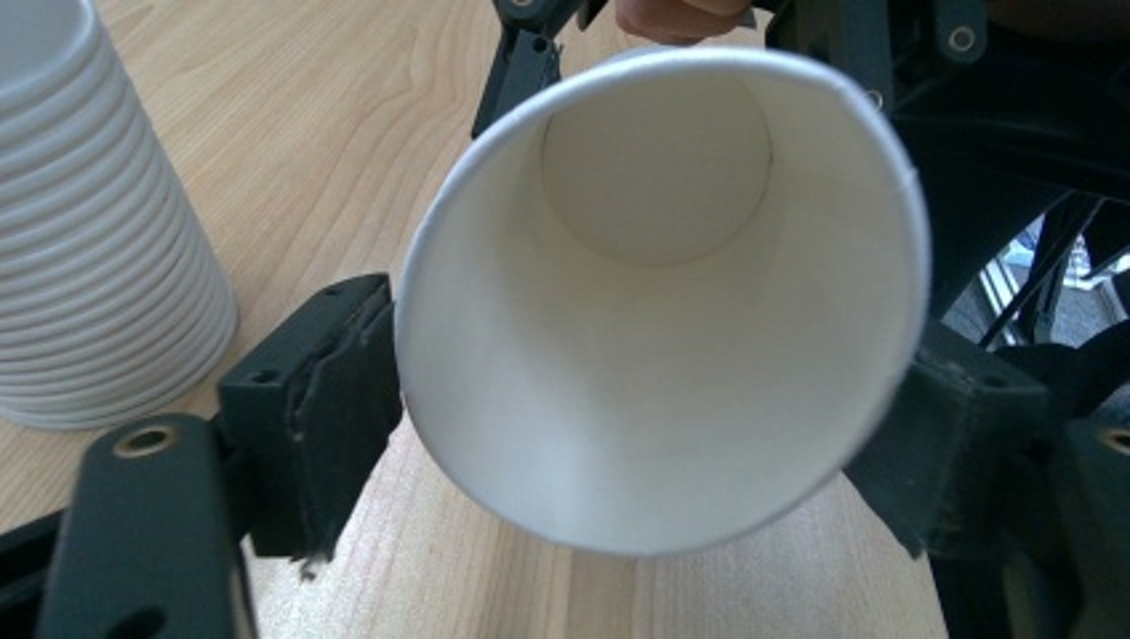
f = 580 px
The width across the white paper cup seen at <662, 307> works out to 64 millimetres.
